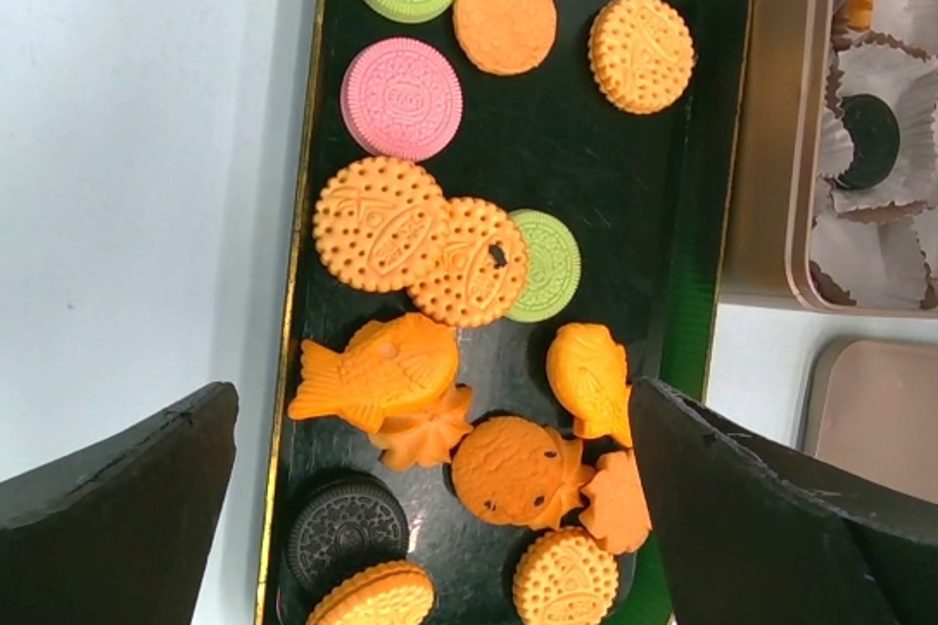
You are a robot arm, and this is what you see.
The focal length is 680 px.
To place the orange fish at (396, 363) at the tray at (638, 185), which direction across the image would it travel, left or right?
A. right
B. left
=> A
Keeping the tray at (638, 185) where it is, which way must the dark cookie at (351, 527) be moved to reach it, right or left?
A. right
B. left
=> A
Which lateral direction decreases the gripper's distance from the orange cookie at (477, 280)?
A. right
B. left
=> A
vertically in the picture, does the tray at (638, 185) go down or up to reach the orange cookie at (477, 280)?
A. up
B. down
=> B
